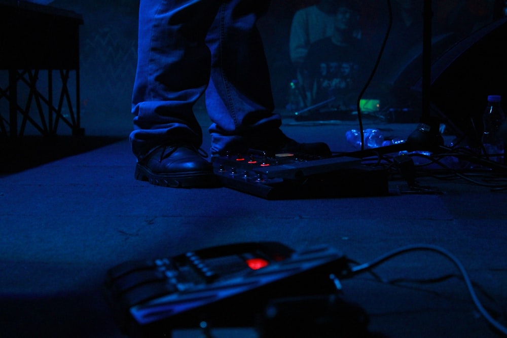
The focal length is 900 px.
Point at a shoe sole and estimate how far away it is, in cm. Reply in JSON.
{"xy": [176, 178], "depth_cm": 256.3}
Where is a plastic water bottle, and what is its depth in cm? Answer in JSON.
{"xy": [369, 138], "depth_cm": 386.1}
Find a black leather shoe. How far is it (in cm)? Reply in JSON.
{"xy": [176, 167], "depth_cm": 256.7}
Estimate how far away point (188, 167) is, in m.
2.56
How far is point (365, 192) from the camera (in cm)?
243.1
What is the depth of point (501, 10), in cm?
349.5
